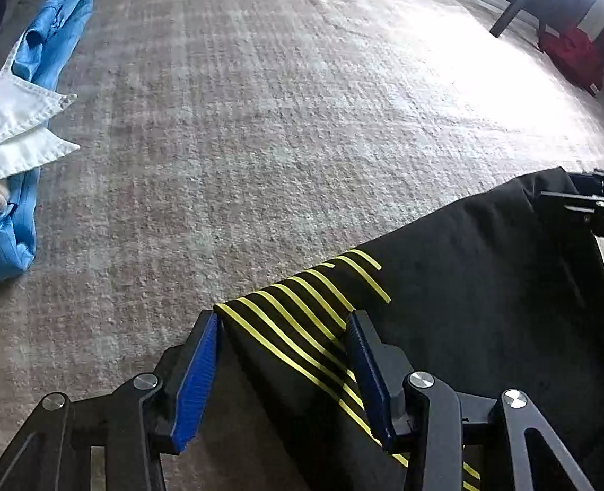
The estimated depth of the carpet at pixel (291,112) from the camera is 0.197 meters.
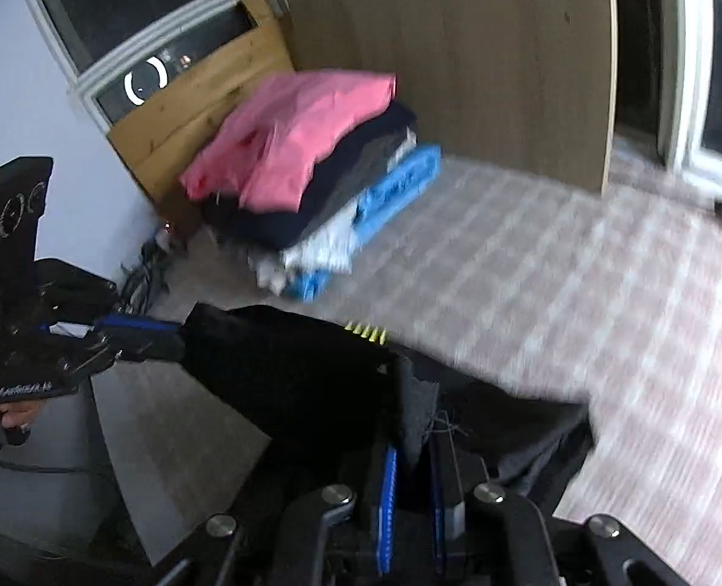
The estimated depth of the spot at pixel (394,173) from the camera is 0.414 meters.
